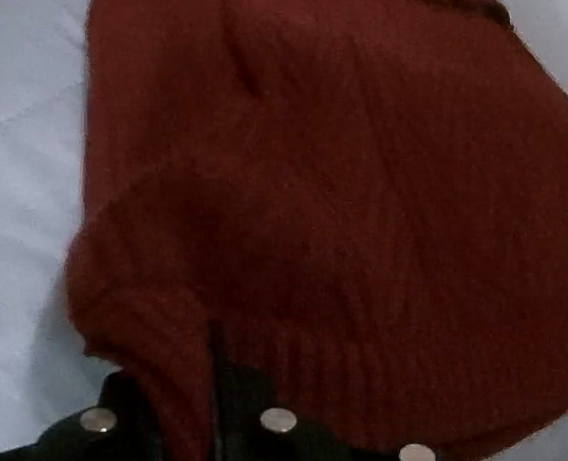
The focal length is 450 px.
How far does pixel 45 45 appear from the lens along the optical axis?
212 millimetres

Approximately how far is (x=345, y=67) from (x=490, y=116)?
0.11 metres

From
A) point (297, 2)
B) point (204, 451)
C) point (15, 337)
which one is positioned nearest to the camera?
point (204, 451)

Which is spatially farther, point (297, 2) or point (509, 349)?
point (297, 2)

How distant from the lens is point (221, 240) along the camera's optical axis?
0.520 ft

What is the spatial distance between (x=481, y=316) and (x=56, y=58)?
0.806 ft

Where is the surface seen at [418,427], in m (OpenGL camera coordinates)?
(0.052, -0.070, -0.149)

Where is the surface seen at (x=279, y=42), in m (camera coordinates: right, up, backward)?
(0.001, 0.099, -0.227)

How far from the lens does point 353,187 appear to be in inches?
7.72

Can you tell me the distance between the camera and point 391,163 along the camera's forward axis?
21.1cm

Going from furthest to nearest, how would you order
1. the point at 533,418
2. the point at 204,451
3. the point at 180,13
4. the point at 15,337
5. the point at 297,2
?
the point at 297,2
the point at 180,13
the point at 533,418
the point at 15,337
the point at 204,451

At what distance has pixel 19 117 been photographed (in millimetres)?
182

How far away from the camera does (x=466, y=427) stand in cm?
15.6

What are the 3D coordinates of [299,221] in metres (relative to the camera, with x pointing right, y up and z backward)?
(0.006, 0.003, -0.174)

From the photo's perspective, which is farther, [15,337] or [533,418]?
[533,418]

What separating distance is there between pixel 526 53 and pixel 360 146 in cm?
27.8

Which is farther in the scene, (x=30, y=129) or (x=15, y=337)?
(x=30, y=129)

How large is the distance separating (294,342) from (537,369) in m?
0.12

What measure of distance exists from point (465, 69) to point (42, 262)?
289 mm

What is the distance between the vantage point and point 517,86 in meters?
0.31

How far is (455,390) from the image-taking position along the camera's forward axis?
0.534 ft

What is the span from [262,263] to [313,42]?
0.14 meters

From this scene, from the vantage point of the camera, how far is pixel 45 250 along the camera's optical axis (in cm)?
15.6
